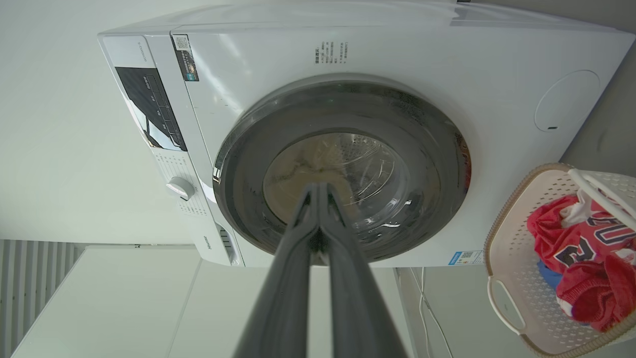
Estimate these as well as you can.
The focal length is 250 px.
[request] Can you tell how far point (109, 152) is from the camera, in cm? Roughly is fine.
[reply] about 113 centimetres
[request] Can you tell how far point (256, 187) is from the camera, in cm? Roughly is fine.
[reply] about 49 centimetres
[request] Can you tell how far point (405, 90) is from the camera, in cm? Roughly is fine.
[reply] about 35 centimetres
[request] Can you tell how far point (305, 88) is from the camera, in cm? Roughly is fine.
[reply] about 34 centimetres
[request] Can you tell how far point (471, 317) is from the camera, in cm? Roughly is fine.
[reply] about 86 centimetres
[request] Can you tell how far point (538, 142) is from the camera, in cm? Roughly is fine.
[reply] about 46 centimetres
